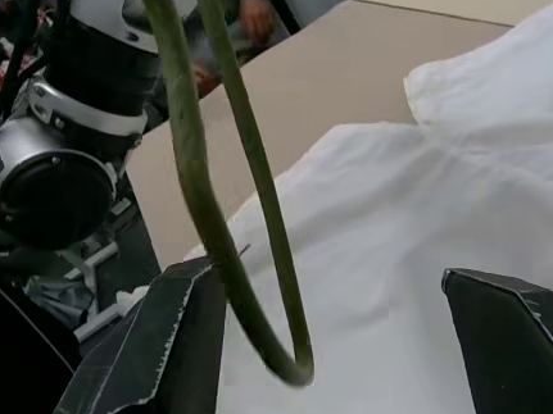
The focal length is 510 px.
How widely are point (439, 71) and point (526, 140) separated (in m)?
0.145

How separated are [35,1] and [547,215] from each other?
0.296m

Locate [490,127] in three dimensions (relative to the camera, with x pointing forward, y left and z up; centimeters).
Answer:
(37.4, -15.9, 5.9)

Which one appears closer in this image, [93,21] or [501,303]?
[501,303]

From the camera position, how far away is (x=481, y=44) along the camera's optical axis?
0.478m

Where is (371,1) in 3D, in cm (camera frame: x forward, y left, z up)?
(70.3, -13.0, 27.8)

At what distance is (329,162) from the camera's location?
42.6 cm

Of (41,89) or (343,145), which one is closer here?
(41,89)

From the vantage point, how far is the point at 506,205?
30.7 centimetres

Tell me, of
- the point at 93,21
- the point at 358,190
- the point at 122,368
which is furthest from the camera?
the point at 358,190

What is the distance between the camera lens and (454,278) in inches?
3.93

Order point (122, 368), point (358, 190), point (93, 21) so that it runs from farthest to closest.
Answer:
point (358, 190)
point (93, 21)
point (122, 368)

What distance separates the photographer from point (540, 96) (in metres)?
0.370

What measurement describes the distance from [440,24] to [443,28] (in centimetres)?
1.4

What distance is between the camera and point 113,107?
0.956 feet

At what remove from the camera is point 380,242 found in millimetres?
342

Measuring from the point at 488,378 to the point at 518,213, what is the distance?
0.243m

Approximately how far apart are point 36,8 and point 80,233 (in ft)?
0.409

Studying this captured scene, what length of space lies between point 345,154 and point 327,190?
41 millimetres

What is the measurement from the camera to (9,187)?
28.0 cm

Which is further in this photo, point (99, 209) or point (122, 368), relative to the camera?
point (99, 209)

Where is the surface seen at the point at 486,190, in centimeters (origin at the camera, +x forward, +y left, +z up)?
(32.6, -13.7, 1.1)

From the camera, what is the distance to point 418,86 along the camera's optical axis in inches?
18.11
